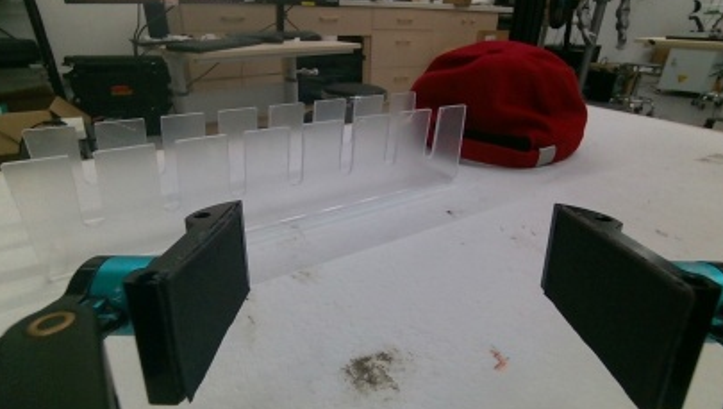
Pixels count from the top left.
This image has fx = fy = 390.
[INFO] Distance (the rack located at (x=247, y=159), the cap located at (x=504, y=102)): 0.261 m.
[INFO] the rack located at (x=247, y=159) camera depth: 0.239 m.
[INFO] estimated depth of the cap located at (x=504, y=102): 0.378 m.
